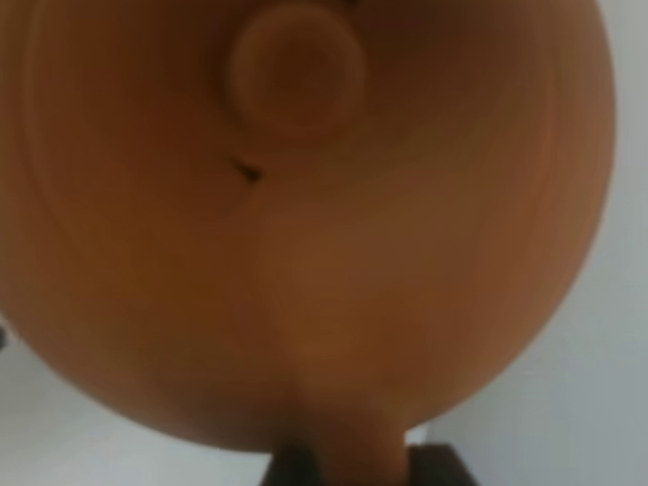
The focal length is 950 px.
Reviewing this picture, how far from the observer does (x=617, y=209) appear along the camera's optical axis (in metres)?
0.452

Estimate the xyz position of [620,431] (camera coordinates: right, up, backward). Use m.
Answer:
(0.142, -0.091, -0.462)

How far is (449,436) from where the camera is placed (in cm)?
51.4

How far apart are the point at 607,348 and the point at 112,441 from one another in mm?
271

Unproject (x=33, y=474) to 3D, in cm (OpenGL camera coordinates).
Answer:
(-7.6, -6.0, -25.1)

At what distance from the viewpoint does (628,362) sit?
45.7cm

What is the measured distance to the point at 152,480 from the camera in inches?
11.61

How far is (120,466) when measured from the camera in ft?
0.919

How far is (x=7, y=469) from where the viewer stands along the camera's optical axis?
0.243m

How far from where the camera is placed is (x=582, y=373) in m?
0.469

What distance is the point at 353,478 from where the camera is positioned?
105 millimetres

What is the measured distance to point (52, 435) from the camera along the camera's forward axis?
25.4 cm

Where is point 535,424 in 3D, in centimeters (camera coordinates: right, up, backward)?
(10.7, -9.2, -48.5)
